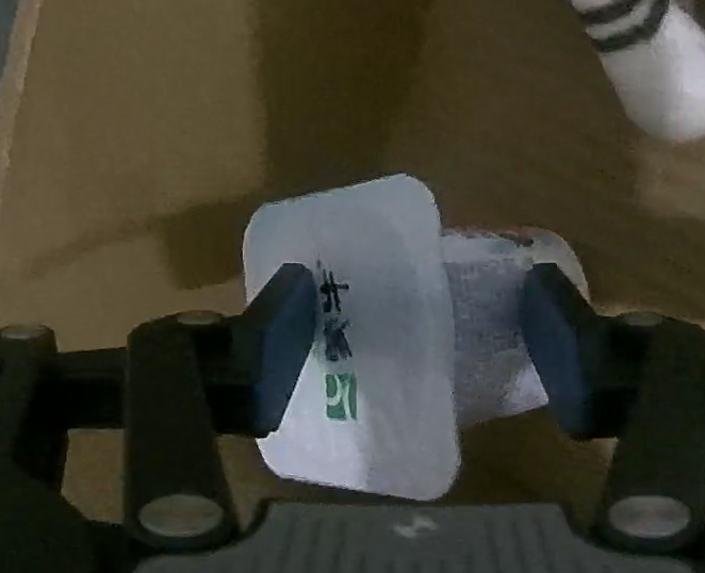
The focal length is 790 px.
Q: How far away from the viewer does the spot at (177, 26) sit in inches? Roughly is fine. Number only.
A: 7
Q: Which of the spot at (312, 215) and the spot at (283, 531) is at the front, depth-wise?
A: spot at (283, 531)
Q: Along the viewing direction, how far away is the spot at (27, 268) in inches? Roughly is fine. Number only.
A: 7
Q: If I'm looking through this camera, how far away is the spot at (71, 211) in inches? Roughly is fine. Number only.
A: 7
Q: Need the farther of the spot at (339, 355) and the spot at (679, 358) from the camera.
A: spot at (339, 355)
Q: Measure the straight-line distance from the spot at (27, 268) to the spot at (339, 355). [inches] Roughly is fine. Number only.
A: 3
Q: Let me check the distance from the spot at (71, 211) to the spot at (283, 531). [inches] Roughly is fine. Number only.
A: 5
